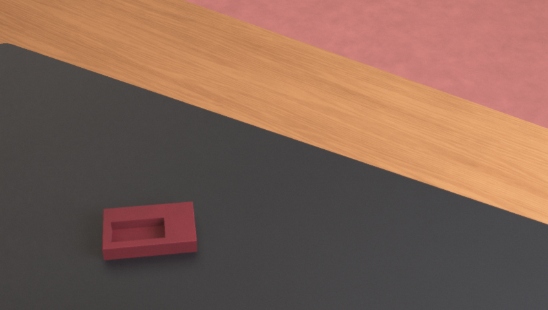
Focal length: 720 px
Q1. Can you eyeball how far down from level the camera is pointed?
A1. 41 deg

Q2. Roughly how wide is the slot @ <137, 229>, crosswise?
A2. 2.2 centimetres

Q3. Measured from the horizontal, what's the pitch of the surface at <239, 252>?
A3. 0 deg

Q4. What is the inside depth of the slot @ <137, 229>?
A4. 0.9 centimetres

